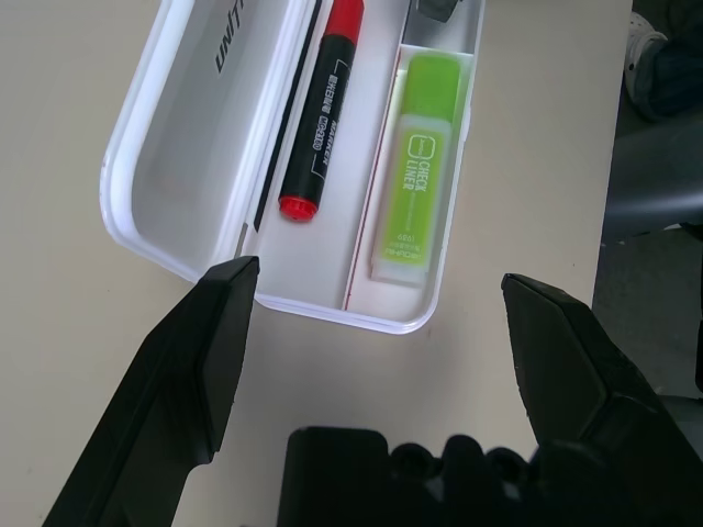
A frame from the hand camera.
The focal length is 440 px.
- which is deeper the point at (512, 92) or the point at (124, 359)
= point at (512, 92)
- What's the depth to the point at (405, 245) in inches? Just the number.
= 7.2
- How far does the point at (359, 111) lie from the point of view of this shot in inches? Just the number.
= 8.2
- Please report the distance between the lens and the point at (460, 415). (in inches) Just the number.
= 6.8
- Need depth of the point at (342, 188) from the camera. (in inches) Just the number.
= 7.8
- What distance is the point at (64, 320) from the camera at in inches? Just the number.
= 7.5
- From the point at (512, 92), how far is the point at (64, 320) in inches? Just the number.
= 9.2
